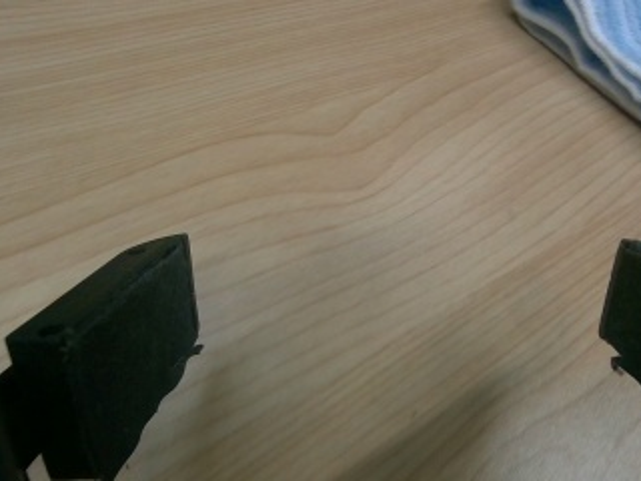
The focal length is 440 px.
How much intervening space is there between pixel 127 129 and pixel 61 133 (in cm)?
2.0

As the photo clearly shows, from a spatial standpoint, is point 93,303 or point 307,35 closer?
point 93,303

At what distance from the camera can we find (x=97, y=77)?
0.16 meters

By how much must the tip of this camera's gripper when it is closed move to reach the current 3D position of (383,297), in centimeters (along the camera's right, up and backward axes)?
(-0.2, -0.9, -1.0)

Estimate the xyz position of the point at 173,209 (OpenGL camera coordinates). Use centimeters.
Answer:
(-4.4, 0.9, -13.5)

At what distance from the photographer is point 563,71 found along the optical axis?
0.18m

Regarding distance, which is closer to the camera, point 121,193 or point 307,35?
point 121,193

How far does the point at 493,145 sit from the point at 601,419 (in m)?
0.10

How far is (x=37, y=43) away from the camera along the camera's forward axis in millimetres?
171

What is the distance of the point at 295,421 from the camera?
0.10 m

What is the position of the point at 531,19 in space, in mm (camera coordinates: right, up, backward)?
(96, 101, -188)

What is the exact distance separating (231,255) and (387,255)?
4.6 cm

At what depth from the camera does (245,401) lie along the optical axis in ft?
0.35

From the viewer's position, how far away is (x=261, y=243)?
0.427ft

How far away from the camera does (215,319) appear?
0.12 m

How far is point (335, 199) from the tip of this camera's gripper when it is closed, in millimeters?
37

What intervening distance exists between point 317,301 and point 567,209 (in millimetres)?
91

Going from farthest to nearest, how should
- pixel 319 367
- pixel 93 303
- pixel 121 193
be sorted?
pixel 121 193, pixel 319 367, pixel 93 303

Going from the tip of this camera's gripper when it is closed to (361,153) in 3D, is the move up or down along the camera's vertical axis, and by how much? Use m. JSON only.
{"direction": "up", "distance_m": 0.038}

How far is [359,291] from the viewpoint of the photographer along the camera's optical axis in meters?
0.12

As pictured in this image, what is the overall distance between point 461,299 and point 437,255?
0.01 m

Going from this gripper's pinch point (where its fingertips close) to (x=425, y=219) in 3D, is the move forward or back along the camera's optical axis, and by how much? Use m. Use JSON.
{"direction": "forward", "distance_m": 0.025}

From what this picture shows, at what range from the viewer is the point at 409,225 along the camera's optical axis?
0.14 meters

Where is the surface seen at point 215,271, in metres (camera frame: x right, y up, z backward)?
(-0.029, -0.009, -0.125)

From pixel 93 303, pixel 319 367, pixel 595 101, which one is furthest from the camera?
pixel 595 101

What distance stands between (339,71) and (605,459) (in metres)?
0.15

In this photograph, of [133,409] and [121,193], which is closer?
[133,409]
